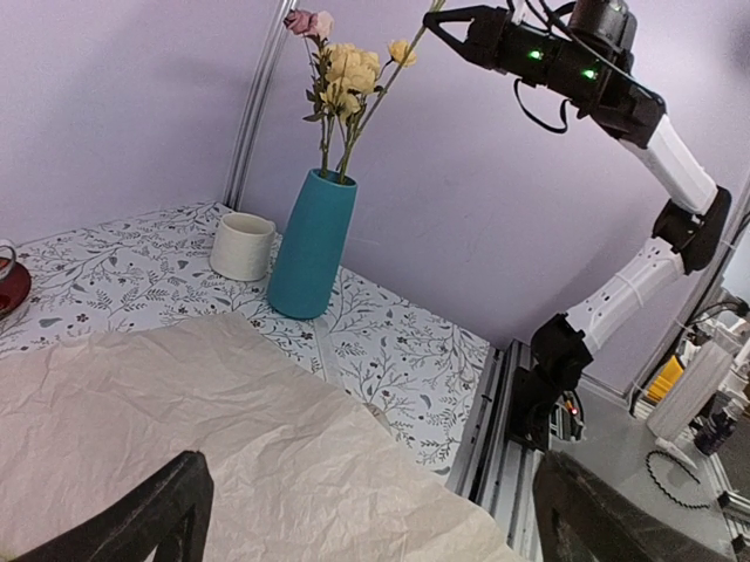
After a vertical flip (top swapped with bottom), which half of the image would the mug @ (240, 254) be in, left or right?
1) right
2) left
2) left
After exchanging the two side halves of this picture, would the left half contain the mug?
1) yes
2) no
2) no
